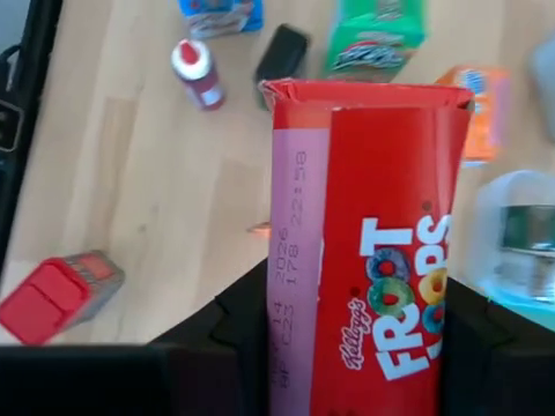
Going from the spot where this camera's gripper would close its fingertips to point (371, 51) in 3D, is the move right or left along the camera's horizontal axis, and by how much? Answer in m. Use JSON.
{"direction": "right", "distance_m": 0.063}

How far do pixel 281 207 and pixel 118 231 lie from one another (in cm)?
36.5

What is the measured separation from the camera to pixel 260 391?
76 millimetres

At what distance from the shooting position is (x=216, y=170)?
40.0cm

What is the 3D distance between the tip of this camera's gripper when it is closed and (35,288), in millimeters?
296

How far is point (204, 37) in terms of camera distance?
40.1cm

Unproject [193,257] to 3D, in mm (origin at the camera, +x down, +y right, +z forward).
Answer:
(51, -85, 396)

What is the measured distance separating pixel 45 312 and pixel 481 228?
0.406 meters

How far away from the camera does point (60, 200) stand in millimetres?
398

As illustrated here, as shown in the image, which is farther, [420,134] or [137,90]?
[137,90]

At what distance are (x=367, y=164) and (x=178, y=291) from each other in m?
0.363

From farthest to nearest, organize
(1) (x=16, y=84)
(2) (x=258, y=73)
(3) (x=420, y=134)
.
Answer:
1. (1) (x=16, y=84)
2. (2) (x=258, y=73)
3. (3) (x=420, y=134)

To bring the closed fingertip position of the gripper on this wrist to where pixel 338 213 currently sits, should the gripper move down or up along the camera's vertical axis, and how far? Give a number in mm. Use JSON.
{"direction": "up", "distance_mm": 17}

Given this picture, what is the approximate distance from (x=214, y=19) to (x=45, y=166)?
0.226 metres

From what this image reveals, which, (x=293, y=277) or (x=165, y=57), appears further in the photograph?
(x=165, y=57)

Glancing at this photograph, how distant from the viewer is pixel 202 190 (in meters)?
0.399

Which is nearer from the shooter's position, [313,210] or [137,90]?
[313,210]

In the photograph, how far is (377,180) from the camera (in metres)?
0.064

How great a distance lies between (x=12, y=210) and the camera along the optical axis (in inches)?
15.71

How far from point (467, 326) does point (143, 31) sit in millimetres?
434

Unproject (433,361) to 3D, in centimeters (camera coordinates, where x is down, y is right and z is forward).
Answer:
(2.9, 2.9, 6.8)

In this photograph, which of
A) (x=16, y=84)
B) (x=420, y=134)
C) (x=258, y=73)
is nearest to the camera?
(x=420, y=134)

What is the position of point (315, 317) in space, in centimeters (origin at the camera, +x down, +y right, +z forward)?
(2.0, 0.7, 6.8)

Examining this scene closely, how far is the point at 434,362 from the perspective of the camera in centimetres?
6.9

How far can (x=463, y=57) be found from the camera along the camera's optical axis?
40.6cm

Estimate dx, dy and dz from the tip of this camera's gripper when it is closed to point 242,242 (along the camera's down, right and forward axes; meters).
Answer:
(0.018, -0.055, 0.289)

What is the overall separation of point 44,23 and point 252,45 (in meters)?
0.212
